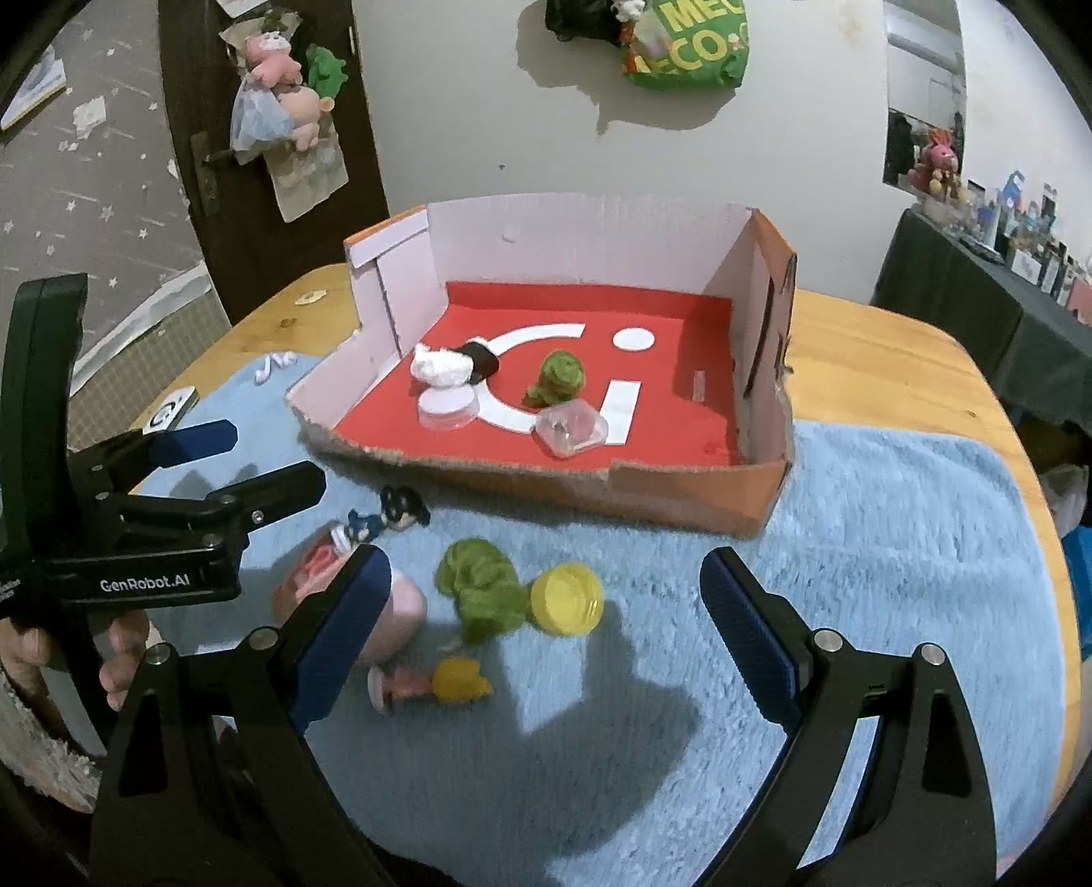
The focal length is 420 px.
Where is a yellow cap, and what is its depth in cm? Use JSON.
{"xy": [566, 595], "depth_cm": 16.0}
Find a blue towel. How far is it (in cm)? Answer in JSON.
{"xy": [620, 750], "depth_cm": 12.6}
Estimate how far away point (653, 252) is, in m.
0.304
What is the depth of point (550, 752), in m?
0.128
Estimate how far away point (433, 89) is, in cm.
105.6
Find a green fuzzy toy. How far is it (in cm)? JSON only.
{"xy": [563, 370], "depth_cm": 25.0}
